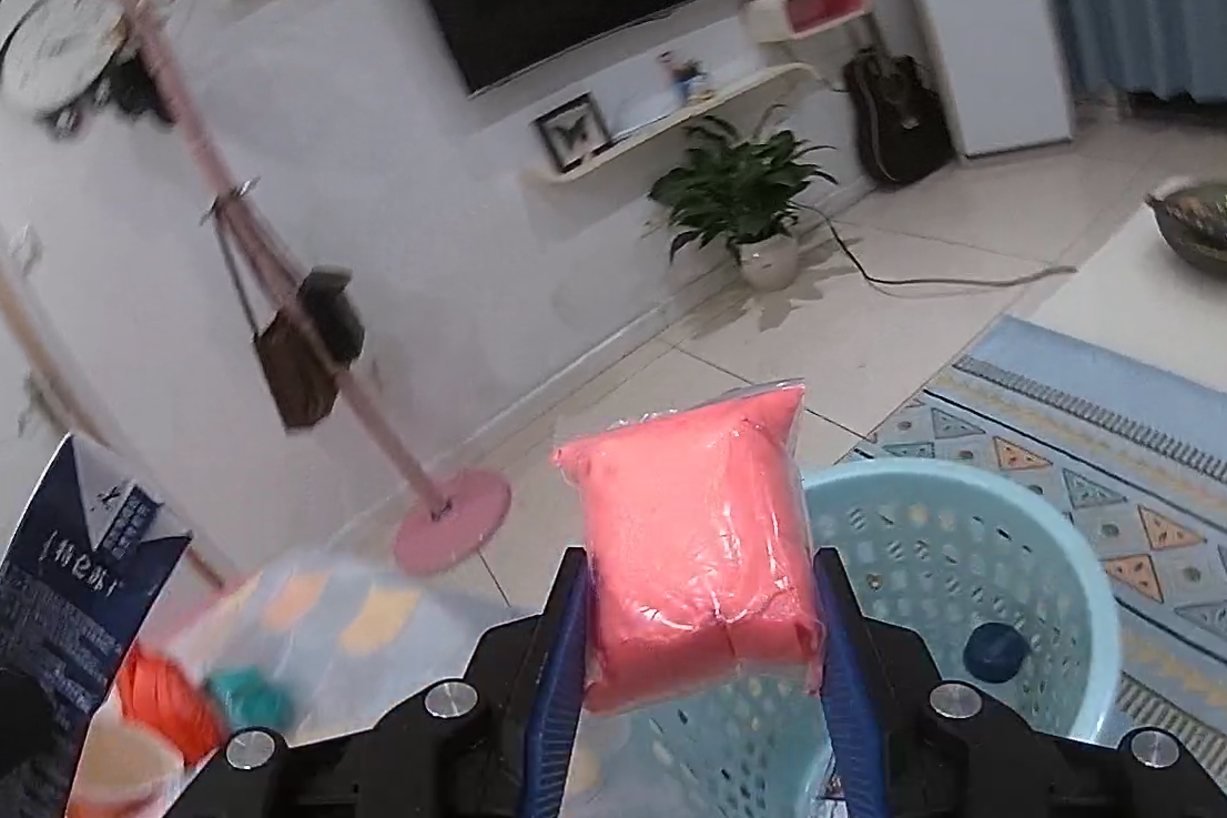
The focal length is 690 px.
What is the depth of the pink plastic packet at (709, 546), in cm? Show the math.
Actual size ≈ 3.7 cm
Edges: (590, 559), (808, 537)
Apparent size = √((808 − 590)² + (559 − 537)²) = 219 px
Depth = focal length × actual size ÷ apparent size = 690 × 3.7 ÷ 219 = 11.7 cm
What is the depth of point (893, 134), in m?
2.285
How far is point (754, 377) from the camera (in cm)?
174.2
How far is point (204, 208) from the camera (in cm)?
131.2
